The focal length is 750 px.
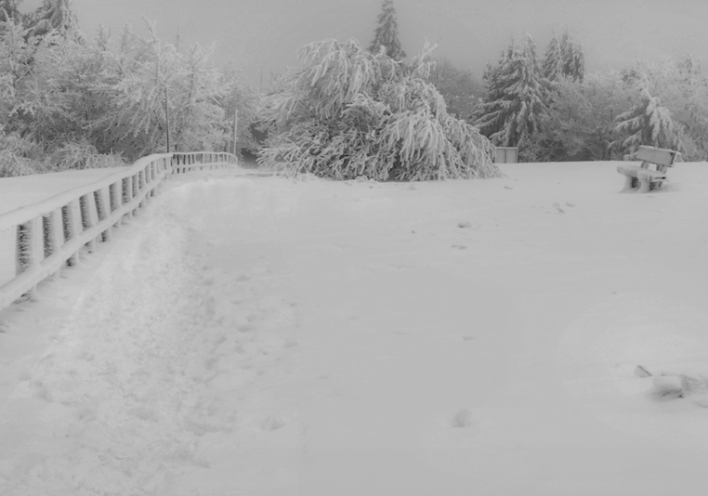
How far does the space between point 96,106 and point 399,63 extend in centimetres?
3362

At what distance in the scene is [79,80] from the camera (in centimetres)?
5162

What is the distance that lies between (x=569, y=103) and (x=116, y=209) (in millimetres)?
40218

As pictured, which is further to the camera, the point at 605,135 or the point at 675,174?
the point at 605,135

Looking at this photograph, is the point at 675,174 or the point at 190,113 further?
the point at 190,113

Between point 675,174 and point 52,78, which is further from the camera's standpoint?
point 52,78

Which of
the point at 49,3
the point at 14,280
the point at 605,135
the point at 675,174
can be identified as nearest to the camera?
the point at 14,280

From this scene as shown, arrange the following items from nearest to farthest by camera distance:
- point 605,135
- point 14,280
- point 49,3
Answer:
1. point 14,280
2. point 605,135
3. point 49,3

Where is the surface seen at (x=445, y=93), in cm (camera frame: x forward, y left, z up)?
(6600, -830, 1395)

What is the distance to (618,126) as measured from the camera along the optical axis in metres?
41.2

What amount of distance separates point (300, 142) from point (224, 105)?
44150 millimetres

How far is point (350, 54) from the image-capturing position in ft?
79.1

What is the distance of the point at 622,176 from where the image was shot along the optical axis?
72.7ft

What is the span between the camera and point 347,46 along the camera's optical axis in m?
24.1

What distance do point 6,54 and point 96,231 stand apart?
45.7 meters

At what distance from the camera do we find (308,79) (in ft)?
80.3

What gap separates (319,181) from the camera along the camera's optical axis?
882 inches

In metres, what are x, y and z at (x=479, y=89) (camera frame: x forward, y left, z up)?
(69.41, -12.03, 15.08)

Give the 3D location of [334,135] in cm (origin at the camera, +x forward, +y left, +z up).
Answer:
(2441, 58, 371)

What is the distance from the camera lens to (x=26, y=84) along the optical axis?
4981 cm

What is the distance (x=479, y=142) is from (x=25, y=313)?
19246mm

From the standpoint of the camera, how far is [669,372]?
13.9 ft

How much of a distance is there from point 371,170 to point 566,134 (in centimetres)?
2938
